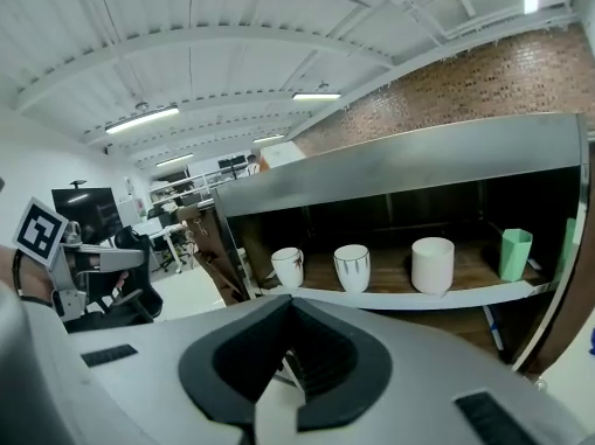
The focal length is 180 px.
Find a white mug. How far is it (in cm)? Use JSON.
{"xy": [352, 261], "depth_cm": 33.9}
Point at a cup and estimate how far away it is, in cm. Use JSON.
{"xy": [433, 255], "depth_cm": 27.3}
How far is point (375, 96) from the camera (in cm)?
328.9
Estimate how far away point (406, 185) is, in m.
0.222
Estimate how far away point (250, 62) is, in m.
2.147
